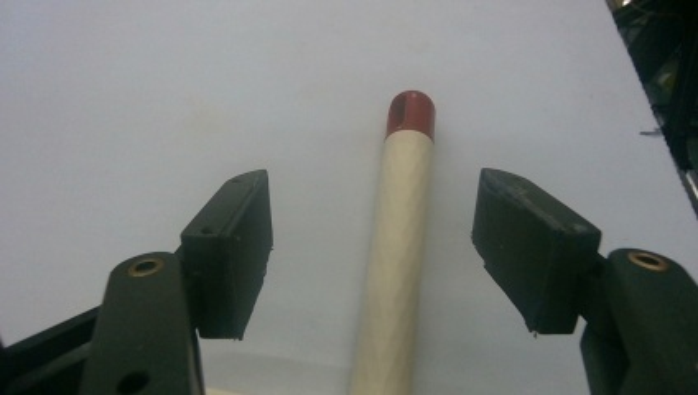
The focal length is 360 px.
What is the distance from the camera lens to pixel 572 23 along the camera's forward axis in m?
0.239

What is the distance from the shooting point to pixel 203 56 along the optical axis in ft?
0.801

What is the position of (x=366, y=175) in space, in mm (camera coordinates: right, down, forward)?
(9, -11, 182)

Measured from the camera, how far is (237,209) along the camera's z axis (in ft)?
0.263

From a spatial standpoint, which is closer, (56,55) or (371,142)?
(371,142)

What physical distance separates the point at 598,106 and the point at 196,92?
0.237 metres

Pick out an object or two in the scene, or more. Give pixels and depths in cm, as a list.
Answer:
- rounded dark-red cap (409, 114): 18.2 cm
- small brush (397, 247): 15.3 cm

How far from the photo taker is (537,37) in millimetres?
234

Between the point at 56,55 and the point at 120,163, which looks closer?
the point at 120,163

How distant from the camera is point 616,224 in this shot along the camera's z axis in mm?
159

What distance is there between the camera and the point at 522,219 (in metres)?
0.079

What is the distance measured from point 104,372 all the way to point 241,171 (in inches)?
5.80

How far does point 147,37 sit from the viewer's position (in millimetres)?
261

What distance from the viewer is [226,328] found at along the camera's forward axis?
73mm

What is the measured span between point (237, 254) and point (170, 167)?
142mm

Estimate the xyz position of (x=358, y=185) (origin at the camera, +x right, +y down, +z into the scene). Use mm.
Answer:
(5, -6, 179)

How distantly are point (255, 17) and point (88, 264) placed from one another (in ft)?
0.661
